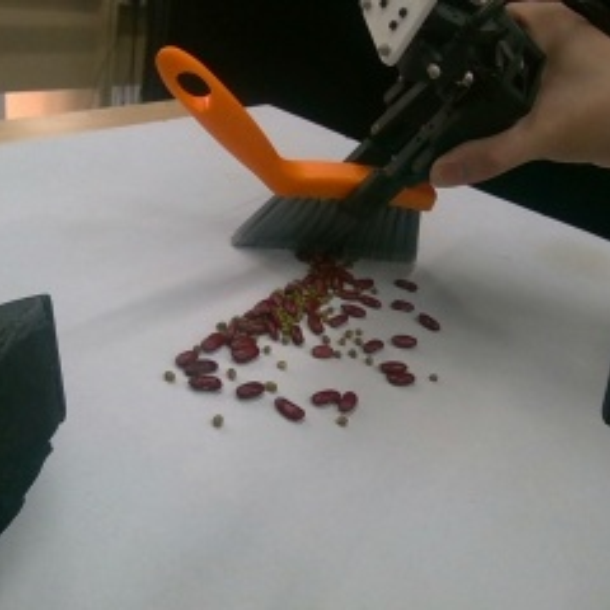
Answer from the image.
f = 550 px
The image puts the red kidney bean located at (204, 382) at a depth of 10.4in.
